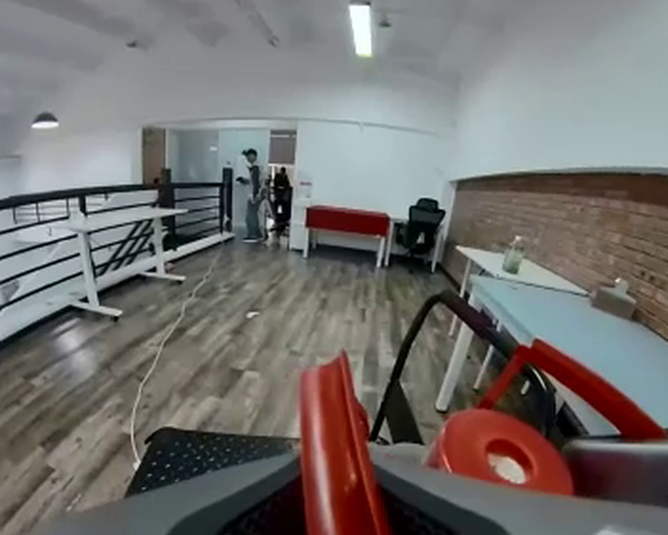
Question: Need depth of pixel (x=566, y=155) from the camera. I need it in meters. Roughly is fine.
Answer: 1.5 meters.

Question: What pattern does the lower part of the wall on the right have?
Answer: Exposed brick

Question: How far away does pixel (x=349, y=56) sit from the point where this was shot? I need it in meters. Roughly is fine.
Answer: 4.1 meters.

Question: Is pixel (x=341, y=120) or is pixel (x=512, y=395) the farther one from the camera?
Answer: Pixel (x=341, y=120).

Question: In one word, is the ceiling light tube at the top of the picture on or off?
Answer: On

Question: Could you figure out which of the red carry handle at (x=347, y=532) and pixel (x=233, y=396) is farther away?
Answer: Pixel (x=233, y=396).

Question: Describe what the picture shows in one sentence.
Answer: A wide-angle view of a bright upper-level room with a wood-look floor, several tables, a black office chair and a person standing near the far doorway, with red and black equipment in the foreground.

